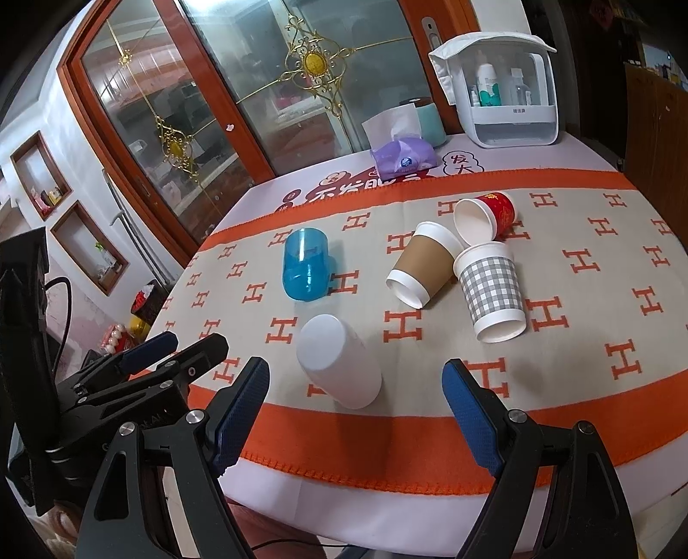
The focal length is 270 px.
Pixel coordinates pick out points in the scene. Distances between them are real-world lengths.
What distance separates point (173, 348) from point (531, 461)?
0.794ft

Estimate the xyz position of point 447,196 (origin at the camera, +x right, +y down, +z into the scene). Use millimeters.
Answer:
(166, -180, 436)

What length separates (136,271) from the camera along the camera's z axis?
120.1 centimetres

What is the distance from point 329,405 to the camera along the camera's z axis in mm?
270

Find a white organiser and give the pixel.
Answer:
(507, 99)

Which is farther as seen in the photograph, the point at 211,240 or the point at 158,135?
the point at 158,135

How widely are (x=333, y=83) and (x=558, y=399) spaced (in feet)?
2.884

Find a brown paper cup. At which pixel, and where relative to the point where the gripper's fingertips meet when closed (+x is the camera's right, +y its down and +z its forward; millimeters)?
(423, 265), offset (72, -70, 150)

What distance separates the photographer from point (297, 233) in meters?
0.397

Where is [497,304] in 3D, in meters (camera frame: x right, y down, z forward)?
(0.129, 0.008, 0.215)

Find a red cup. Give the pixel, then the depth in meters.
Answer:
[486, 215], 0.287 meters

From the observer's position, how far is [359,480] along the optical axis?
8.11 inches

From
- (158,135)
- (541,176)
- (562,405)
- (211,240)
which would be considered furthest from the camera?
(158,135)

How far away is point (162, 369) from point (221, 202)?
1874 mm

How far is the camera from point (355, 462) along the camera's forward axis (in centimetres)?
22.0

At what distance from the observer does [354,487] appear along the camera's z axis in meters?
0.204

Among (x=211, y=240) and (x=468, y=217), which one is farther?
(x=211, y=240)

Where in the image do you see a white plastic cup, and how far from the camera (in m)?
(339, 361), 0.201 m

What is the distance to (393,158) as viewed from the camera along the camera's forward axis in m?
0.512

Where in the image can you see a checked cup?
(492, 290)

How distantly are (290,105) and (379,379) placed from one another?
0.841m

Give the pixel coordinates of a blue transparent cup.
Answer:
(305, 269)

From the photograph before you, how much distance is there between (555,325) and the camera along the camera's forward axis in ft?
0.749
